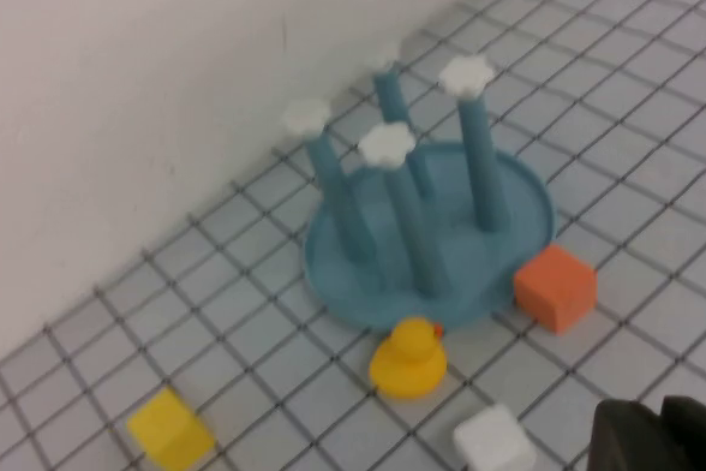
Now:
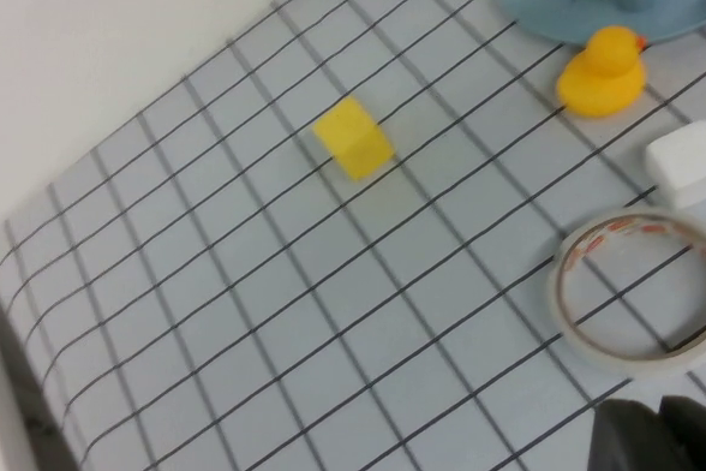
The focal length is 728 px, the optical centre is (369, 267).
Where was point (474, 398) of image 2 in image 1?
out of view
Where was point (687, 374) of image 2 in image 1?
out of view
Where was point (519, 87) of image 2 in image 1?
[336, 368]
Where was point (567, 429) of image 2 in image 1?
out of view
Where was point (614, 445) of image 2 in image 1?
on the gripper
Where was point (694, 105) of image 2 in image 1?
[492, 384]
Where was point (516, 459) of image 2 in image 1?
out of view
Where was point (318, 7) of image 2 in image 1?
[141, 292]
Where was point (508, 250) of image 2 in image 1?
out of view
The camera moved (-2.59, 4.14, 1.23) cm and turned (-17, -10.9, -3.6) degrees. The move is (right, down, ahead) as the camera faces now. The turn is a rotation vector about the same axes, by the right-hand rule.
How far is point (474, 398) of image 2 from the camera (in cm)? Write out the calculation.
In image 1: out of view, so can't triangulate
Depth by eye ≈ 40.5 cm
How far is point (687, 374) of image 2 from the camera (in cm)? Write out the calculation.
In image 1: out of view, so can't triangulate
Depth by eye ≈ 36.9 cm
